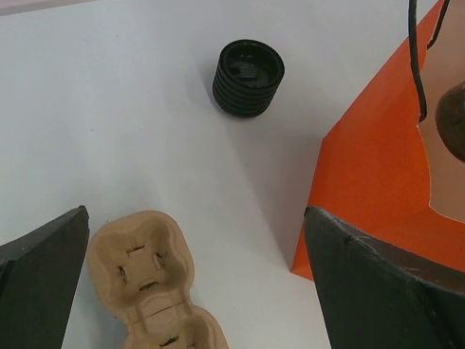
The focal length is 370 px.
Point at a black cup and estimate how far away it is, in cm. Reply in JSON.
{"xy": [249, 74], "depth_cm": 51.5}
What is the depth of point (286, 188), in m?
0.513
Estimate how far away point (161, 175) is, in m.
0.500
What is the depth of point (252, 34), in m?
0.621
